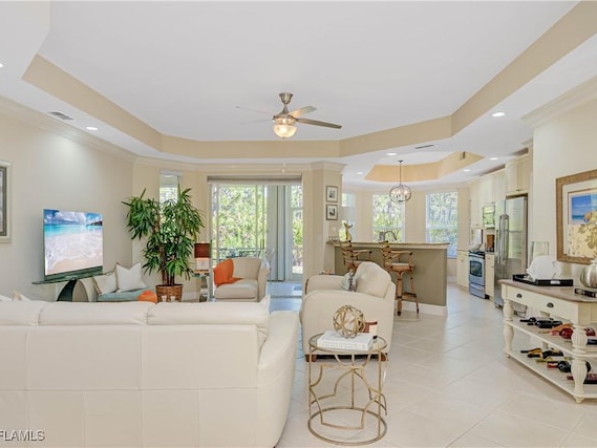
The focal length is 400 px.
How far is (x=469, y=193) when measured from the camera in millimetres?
9613

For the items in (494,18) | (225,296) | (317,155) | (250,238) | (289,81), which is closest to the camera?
(494,18)

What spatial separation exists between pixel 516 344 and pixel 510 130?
2570 mm

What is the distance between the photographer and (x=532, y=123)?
171 inches

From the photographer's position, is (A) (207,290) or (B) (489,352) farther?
(A) (207,290)

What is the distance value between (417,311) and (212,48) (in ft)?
16.2

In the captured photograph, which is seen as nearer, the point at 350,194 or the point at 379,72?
the point at 379,72

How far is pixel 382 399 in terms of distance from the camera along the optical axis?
124 inches

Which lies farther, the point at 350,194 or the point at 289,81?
the point at 350,194

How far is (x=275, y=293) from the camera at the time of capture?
843 cm

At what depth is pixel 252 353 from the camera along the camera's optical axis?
2.27m

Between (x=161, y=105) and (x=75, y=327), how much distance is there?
3.34 m

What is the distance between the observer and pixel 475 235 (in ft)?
28.3

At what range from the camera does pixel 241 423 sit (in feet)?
7.40

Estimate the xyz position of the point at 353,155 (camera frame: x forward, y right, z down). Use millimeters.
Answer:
(6712, 915, -1141)

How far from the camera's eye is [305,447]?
246 cm

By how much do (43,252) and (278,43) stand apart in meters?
3.39

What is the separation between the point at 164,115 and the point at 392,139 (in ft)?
10.7

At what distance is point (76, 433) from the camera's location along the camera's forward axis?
2.29 m

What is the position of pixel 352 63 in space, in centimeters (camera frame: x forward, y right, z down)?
(364, 49, -146)

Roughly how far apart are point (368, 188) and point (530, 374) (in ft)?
24.6

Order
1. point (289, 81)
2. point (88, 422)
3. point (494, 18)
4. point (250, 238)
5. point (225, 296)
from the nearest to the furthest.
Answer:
point (88, 422) < point (494, 18) < point (289, 81) < point (225, 296) < point (250, 238)

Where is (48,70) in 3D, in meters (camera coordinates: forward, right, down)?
(3.68, -2.25, -1.38)
